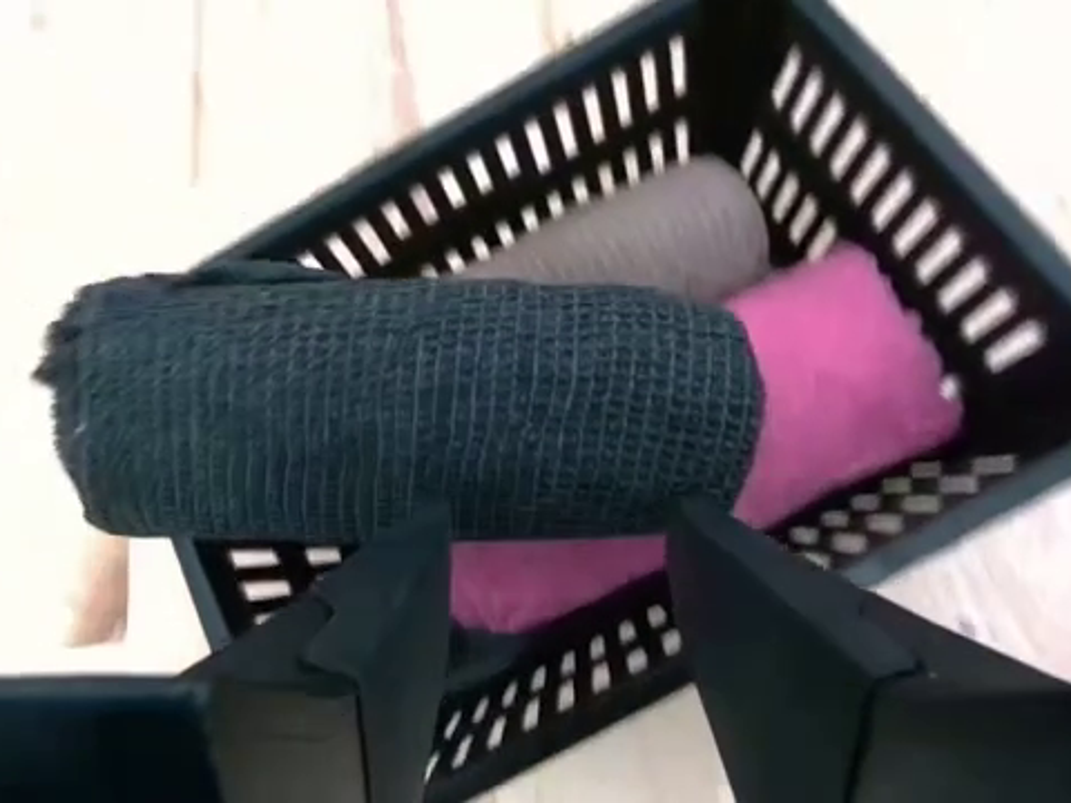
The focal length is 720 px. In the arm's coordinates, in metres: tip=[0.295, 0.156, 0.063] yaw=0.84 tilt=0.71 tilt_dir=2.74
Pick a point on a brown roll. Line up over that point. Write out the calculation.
Brown roll: pixel (630, 235)
Going straight down, the gripper lands at: (556, 529)
Offset right in the image ≈ 0.013 m
Offset up in the image ≈ 0.059 m
Image right, in the arm's axes = (cos(yaw), sin(yaw)) = (cos(0.84), sin(0.84)) = (0.667, 0.745)
Image up, in the arm's axes = (-sin(yaw), cos(yaw)) = (-0.745, 0.667)
Move = offset right * image right + offset up * image up = 0.013 * (0.667, 0.745) + 0.059 * (-0.745, 0.667) = (-0.035, 0.049) m
Goal = tip + move = (0.295, 0.156) + (-0.035, 0.049) = (0.260, 0.205) m
Distance to move = sqrt((-0.035)^2 + 0.049^2) = 0.060 m
Lined up before moving (within 0.02 m)? 0.060 >= 0.02, so no
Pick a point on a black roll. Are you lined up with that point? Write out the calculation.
Black roll: pixel (407, 407)
Going straight down, the gripper lands at: (556, 529)
Offset right in the image ≈ -0.018 m
Offset up in the image ≈ 0.016 m
Image right, in the arm's axes = (cos(yaw), sin(yaw)) = (cos(0.84), sin(0.84)) = (0.667, 0.745)
Image up, in the arm's axes = (-sin(yaw), cos(yaw)) = (-0.745, 0.667)
Move = offset right * image right + offset up * image up = -0.018 * (0.667, 0.745) + 0.016 * (-0.745, 0.667) = (-0.024, -0.003) m
Goal = tip + move = (0.295, 0.156) + (-0.024, -0.003) = (0.271, 0.153) m
Distance to move = sqrt((-0.024)^2 + (-0.003)^2) = 0.024 m
Lined up (within 0.02 m)? 0.024 >= 0.02, so no
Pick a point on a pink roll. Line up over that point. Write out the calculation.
Pink roll: pixel (831, 391)
Going straight down, the gripper lands at: (556, 529)
Offset right in the image ≈ 0.045 m
Offset up in the image ≈ 0.025 m
Image right, in the arm's axes = (cos(yaw), sin(yaw)) = (cos(0.84), sin(0.84)) = (0.667, 0.745)
Image up, in the arm's axes = (-sin(yaw), cos(yaw)) = (-0.745, 0.667)
Move = offset right * image right + offset up * image up = 0.045 * (0.667, 0.745) + 0.025 * (-0.745, 0.667) = (0.011, 0.050) m
Goal = tip + move = (0.295, 0.156) + (0.011, 0.050) = (0.306, 0.206) m
Distance to move = sqrt(0.011^2 + 0.050^2) = 0.051 m
Lined up before moving (within 0.02 m)? 0.051 >= 0.02, so no
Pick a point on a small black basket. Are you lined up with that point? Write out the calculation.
Small black basket: pixel (1020, 291)
Going straight down, the gripper lands at: (556, 529)
Offset right in the image ≈ 0.072 m
Offset up in the image ≈ 0.035 m
Image right, in the arm's axes = (cos(yaw), sin(yaw)) = (cos(0.84), sin(0.84)) = (0.667, 0.745)
Image up, in the arm's axes = (-sin(yaw), cos(yaw)) = (-0.745, 0.667)
Move = offset right * image right + offset up * image up = 0.072 * (0.667, 0.745) + 0.035 * (-0.745, 0.667) = (0.022, 0.077) m
Goal = tip + move = (0.295, 0.156) + (0.022, 0.077) = (0.317, 0.233) m
Distance to move = sqrt(0.022^2 + 0.077^2) = 0.080 m
Lined up (within 0.02 m)? 0.080 >= 0.02, so no
